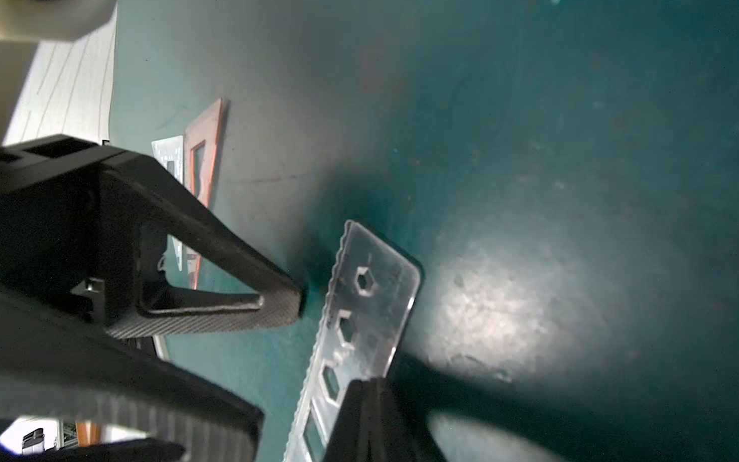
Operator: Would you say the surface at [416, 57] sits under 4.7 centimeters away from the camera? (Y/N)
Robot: N.
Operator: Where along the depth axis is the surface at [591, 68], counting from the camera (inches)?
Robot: 2.6 inches.
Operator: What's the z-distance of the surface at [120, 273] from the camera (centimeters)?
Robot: 11.4 centimeters.
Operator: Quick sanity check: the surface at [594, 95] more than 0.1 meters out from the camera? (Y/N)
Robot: N.
